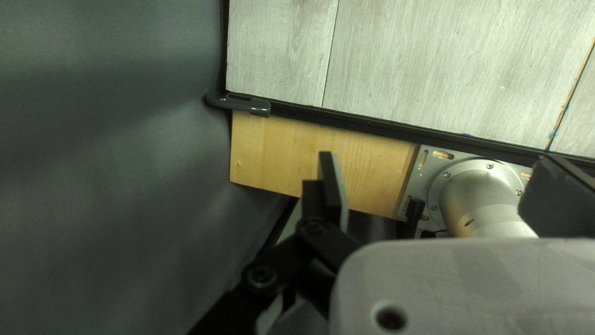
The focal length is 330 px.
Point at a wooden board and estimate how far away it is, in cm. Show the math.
Pixel: (277, 143)
Endpoints: (232, 144), (405, 181)
Size in pixels = √((405 − 232)² + (181 − 144)²) = 177 px
Physical size ≈ 28.8 cm
Distance = focal length × physical size / size in pixels = 330 × 28.8 / 177 = 53.7 cm
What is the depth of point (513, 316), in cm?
6.4
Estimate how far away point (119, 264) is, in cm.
39.0
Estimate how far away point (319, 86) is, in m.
0.494
